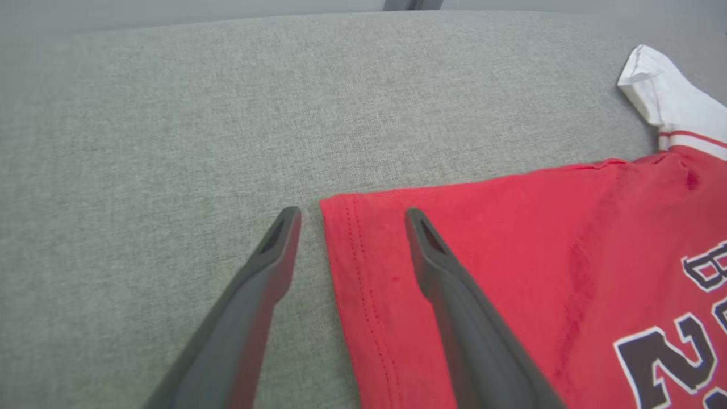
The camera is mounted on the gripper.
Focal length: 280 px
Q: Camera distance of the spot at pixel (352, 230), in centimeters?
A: 14.2 centimeters
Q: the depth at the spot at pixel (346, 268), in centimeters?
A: 13.6 centimeters
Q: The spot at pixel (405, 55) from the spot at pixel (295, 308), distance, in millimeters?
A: 177 millimeters
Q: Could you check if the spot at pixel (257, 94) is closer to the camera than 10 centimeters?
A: No
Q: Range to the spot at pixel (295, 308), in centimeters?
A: 12.7 centimeters
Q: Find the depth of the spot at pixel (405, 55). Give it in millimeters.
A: 195 millimeters
